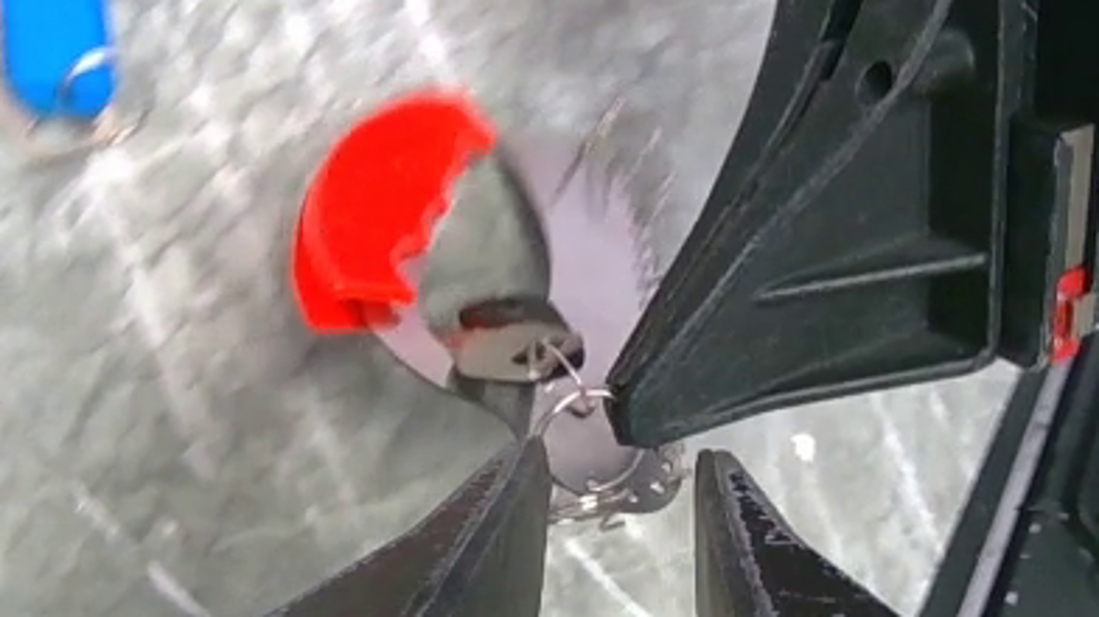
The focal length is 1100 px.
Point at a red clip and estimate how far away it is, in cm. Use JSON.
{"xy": [379, 192], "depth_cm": 23.4}
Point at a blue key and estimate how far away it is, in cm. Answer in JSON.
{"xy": [57, 46], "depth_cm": 23.8}
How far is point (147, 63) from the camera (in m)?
0.257
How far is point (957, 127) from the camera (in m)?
0.213
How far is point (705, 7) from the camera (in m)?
0.404
